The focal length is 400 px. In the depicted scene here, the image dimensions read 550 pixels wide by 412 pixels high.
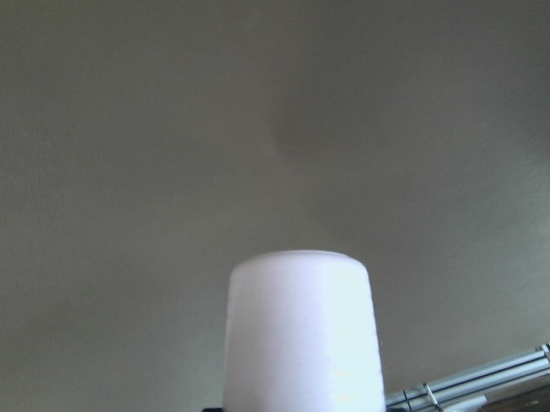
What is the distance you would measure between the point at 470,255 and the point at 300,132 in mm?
226

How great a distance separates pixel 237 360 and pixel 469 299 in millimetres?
388

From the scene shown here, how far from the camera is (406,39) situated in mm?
149

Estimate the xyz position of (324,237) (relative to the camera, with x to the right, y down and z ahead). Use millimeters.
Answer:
(31, 19, 257)

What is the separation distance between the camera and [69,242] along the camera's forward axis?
20.8 centimetres

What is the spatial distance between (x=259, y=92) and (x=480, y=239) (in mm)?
237

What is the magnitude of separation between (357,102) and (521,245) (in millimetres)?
249

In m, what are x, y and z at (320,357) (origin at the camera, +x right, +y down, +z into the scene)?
(0.013, 0.042, 0.113)

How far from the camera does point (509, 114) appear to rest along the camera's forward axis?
0.639 ft

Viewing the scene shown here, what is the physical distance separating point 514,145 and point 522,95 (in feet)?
0.13

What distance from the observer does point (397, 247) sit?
0.29 meters

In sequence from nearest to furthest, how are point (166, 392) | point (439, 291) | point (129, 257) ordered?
point (129, 257)
point (439, 291)
point (166, 392)

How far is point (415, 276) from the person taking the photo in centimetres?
34.5

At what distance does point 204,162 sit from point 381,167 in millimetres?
93

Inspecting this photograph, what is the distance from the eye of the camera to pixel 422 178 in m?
0.23

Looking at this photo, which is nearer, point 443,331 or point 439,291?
point 439,291

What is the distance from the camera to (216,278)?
10.75 inches

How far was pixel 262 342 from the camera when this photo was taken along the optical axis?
0.12 meters

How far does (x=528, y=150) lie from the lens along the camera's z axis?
22.3cm

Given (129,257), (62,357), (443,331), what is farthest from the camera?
(443,331)

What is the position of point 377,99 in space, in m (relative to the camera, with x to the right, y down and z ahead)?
(0.044, -0.047, 0.171)

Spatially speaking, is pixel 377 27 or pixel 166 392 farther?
pixel 166 392
